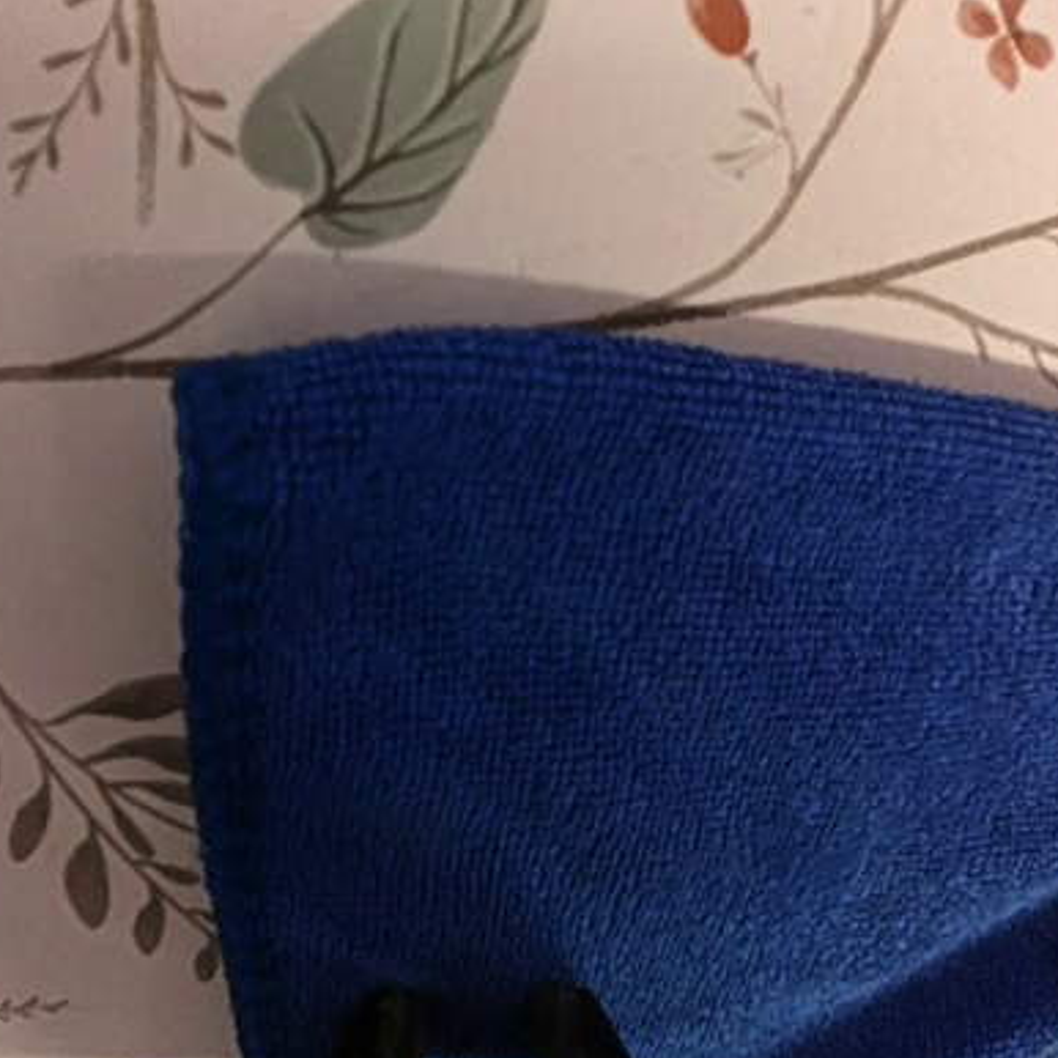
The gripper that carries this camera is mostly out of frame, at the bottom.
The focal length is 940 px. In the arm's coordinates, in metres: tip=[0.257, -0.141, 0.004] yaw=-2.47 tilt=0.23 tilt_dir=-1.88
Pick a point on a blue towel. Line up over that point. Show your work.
Blue towel: pixel (889, 730)
Spot straight below the gripper: (477, 1015)
Gap right in the image ≈ 0.044 m
Gap up in the image ≈ 0.031 m
Image right, in the arm's axes = (cos(yaw), sin(yaw)) = (cos(-2.47), sin(-2.47)) = (-0.783, -0.622)
Image up, in the arm's axes = (-sin(yaw), cos(yaw)) = (0.622, -0.783)
Move = gap right × image right + gap up × image up = 0.044 × (-0.783, -0.622) + 0.031 × (0.622, -0.783) = (-0.015, -0.052) m
New position = tip + move = (0.257, -0.141) + (-0.015, -0.052) = (0.242, -0.193) m
Length of the move = √((-0.015)² + (-0.052)²) = 0.054 m
Lined up to begin with (within 0.02 m)? 0.054 ≥ 0.02, so no
